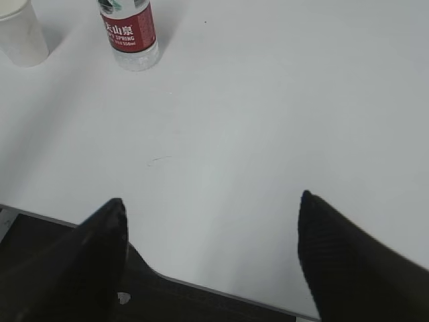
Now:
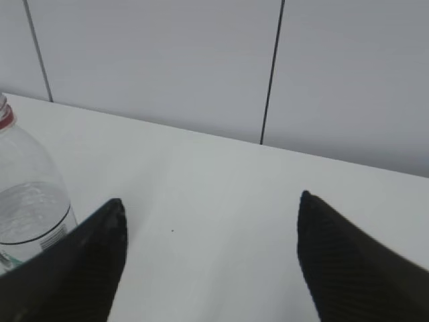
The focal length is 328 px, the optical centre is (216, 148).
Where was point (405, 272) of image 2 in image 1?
on the gripper
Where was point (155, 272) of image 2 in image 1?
[198, 44]
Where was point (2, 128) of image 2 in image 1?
out of view
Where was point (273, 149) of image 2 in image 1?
out of view
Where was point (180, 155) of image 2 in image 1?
out of view
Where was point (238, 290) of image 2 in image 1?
[257, 52]
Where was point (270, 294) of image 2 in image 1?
[279, 53]
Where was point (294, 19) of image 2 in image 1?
out of view
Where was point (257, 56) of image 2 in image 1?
out of view
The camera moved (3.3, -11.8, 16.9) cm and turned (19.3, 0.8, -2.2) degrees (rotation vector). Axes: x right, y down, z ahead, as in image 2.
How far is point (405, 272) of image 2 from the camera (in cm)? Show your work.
Same point in image 1: it moves with the camera, so can't triangulate
Depth by eye ≈ 7.3 cm
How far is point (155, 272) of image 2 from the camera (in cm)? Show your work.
Same point in image 1: (198, 44)
Lens distortion: small
With the camera's turn undone = (198, 44) rotated by (-19.3, -0.8, 2.2) degrees = (196, 157)
Parallax in y = 157 − 272 = -115 px
Pixels from centre = 157 − 148 = 9 px
Depth = (focal length × move down − pixels from centre × move ahead) / parallax = (328 × (-11.8) − 9 × 16.9) / (-115) = (-3870.4 − 152.1) / (-115) = -4022.5 / (-115) = 35.0 cm
